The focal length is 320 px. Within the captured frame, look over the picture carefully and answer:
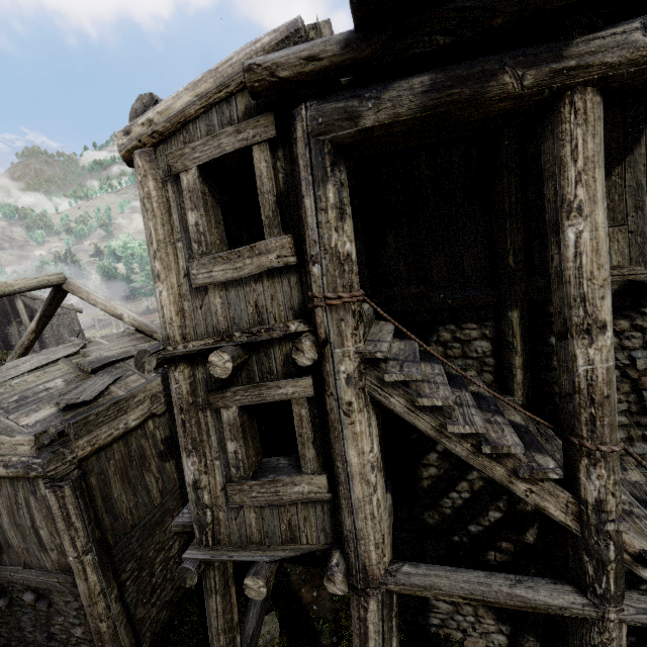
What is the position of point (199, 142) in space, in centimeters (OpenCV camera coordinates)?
(-136, -200, 356)

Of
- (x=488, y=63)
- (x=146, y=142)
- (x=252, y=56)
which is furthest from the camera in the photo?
(x=146, y=142)

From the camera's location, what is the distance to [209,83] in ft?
11.2

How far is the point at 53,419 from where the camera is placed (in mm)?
6543

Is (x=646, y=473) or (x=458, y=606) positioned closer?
(x=646, y=473)

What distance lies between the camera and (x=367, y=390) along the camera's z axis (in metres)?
3.51

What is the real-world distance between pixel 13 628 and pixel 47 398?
207 inches

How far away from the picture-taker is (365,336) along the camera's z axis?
11.8ft

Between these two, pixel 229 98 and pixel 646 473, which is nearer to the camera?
pixel 229 98

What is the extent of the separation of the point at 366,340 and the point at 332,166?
191cm

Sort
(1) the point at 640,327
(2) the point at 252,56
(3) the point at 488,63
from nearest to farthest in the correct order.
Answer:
(3) the point at 488,63
(2) the point at 252,56
(1) the point at 640,327

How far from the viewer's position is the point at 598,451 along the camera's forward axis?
2.94 meters

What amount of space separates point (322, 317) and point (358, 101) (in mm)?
2030

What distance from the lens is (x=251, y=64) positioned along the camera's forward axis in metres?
2.93

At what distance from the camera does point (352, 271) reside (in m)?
3.34

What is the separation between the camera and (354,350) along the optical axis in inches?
134

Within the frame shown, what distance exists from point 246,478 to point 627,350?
18.5 ft

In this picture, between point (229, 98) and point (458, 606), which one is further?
point (458, 606)

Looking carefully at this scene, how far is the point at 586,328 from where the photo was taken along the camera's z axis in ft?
9.23

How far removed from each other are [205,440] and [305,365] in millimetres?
1910

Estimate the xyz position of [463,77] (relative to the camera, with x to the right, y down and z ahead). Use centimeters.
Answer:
(117, -205, 270)

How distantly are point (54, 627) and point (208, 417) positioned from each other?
278 inches

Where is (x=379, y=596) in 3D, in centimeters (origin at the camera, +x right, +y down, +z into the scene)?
(65, 315, 372)
